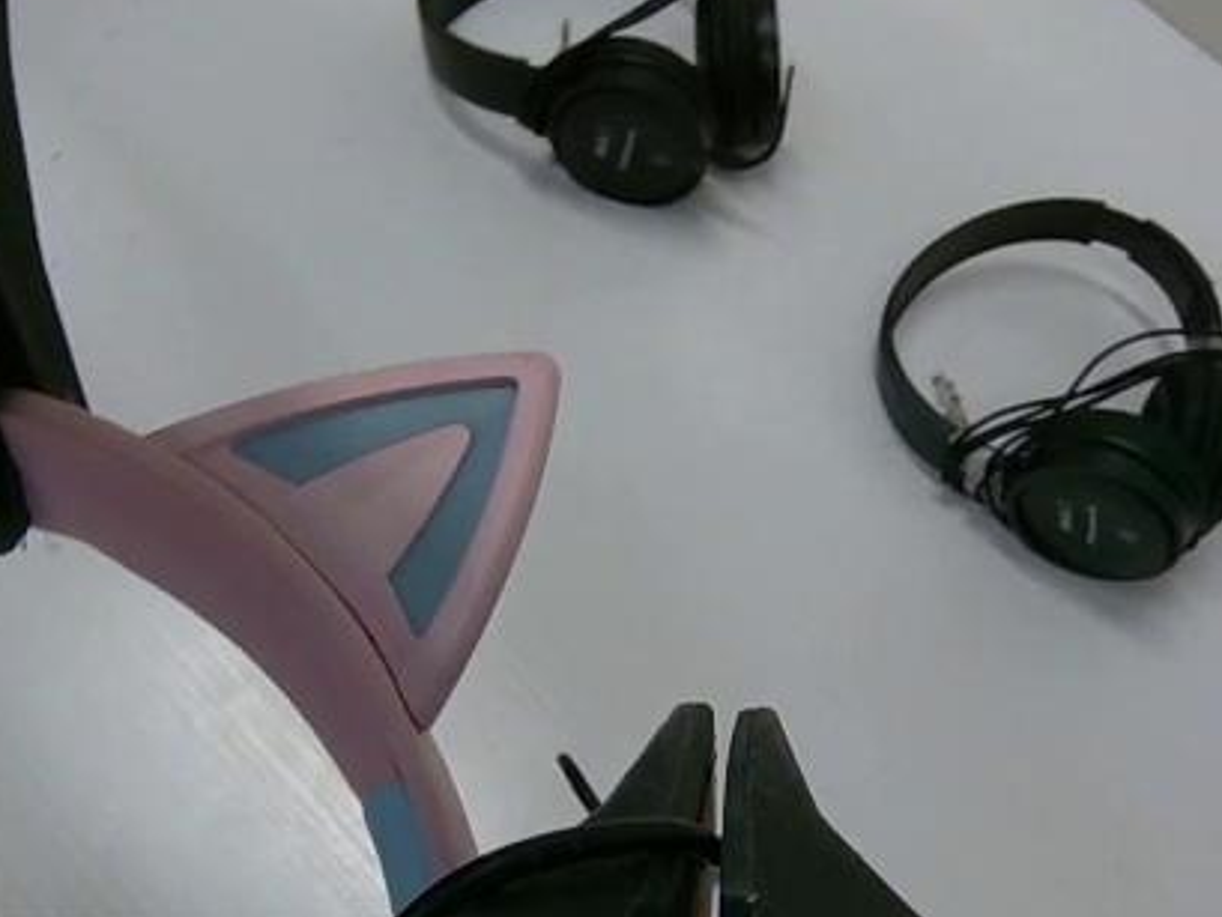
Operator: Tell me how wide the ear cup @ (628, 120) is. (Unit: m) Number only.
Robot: 0.065
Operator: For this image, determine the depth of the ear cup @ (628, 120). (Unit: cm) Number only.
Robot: 46.5
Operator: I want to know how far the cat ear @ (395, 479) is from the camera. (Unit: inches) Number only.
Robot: 5.8
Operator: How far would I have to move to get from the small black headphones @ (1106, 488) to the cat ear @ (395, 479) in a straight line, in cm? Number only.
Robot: 31.6
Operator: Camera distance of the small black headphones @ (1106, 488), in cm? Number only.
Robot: 41.5
